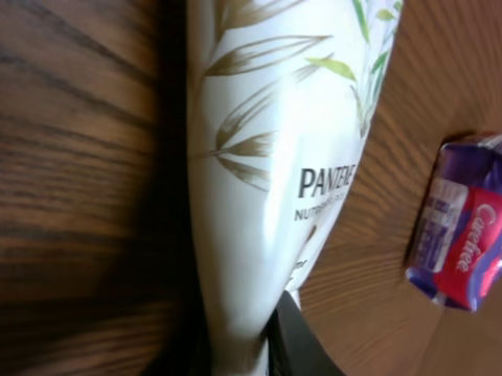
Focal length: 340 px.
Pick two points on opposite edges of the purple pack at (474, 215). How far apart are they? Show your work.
Real size ≈ 15.0 cm
Endpoints: (447, 305), (500, 134)
Size in pixels = √((500 - 447)² + (305 - 134)²) = 179 px
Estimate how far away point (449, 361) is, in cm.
73.1
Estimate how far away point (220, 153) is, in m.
0.069
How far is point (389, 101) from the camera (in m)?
0.173
